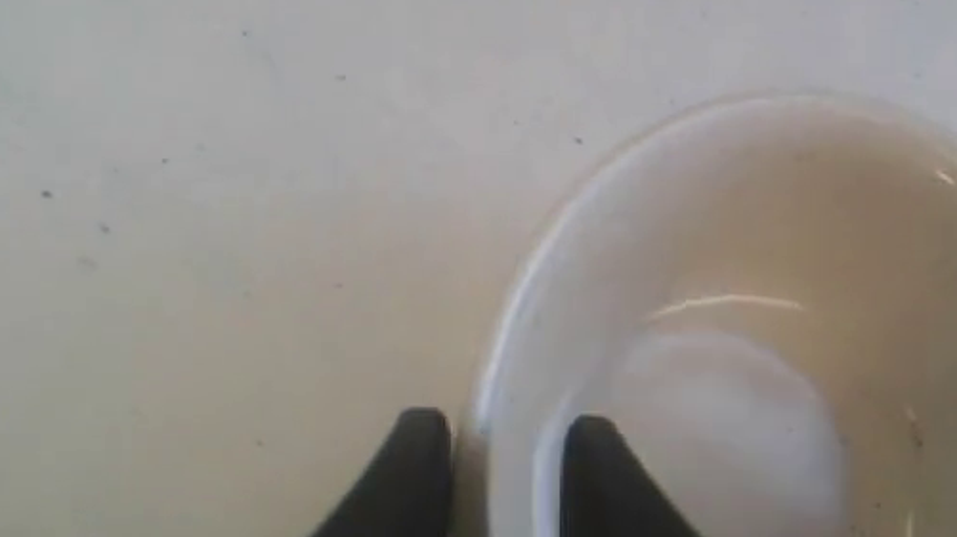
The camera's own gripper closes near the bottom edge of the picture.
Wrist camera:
Where's the cream-white bowl at pixel (835, 390) relative to the claw, left or right?
Answer:
The cream-white bowl at pixel (835, 390)? right.
